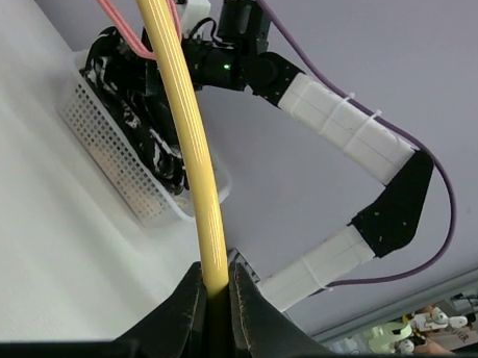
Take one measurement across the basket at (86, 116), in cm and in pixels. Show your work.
Physical size ≈ 29.4 cm
Opposite edges: (68, 77), (174, 221)
Apparent size = √((174 − 68)² + (221 − 77)²) = 179 px
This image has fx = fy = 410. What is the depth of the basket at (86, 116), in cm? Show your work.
Distance = focal length × physical size / apparent size = 410 × 29.4 / 179 = 67.3 cm
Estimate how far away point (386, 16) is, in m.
0.698
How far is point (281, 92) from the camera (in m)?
0.537
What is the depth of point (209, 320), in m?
0.111
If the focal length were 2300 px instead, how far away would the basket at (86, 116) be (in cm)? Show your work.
Distance = focal length × physical size / apparent size = 2300 × 29.4 / 179 = 377.8 cm
